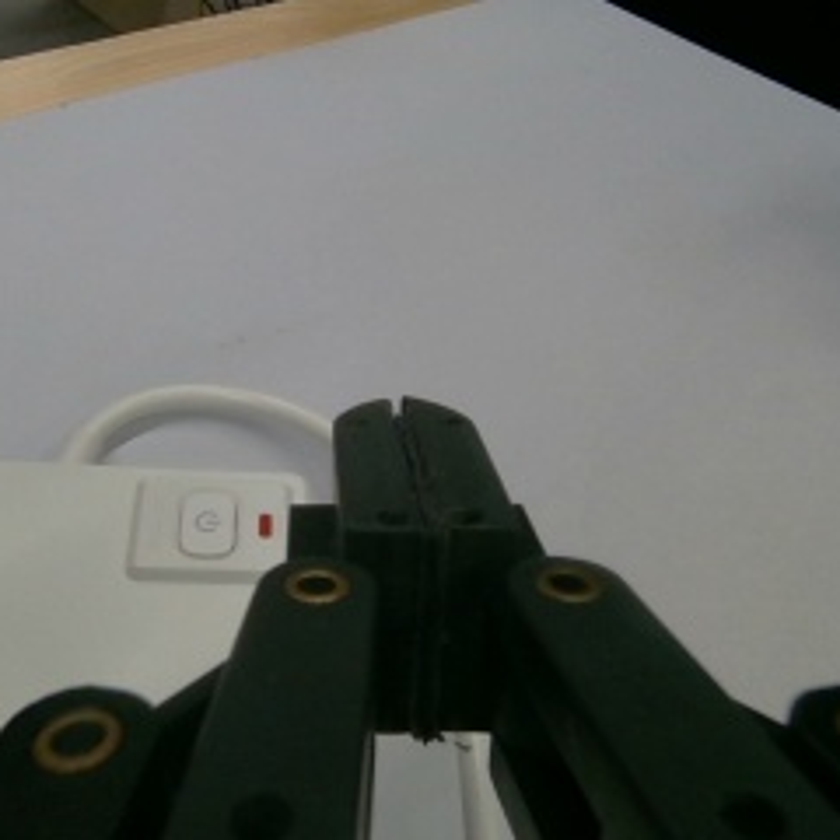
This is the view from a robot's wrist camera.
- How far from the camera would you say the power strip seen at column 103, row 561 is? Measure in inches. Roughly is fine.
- approximately 7 inches
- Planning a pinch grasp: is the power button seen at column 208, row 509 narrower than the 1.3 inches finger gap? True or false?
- true
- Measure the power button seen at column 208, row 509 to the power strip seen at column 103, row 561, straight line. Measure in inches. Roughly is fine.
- approximately 1 inch
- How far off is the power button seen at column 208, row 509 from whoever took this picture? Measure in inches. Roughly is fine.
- approximately 7 inches
